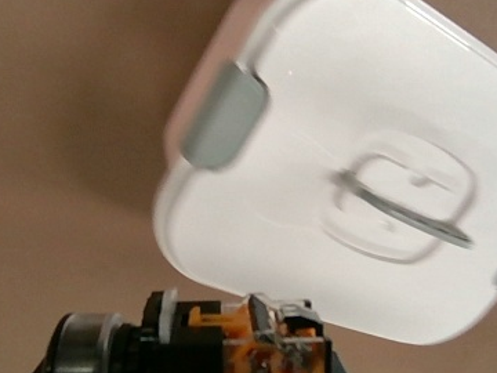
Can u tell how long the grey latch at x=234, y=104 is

6.3 centimetres.

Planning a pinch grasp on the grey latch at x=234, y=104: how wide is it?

3.3 centimetres.

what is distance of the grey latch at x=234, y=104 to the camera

31.7 centimetres.

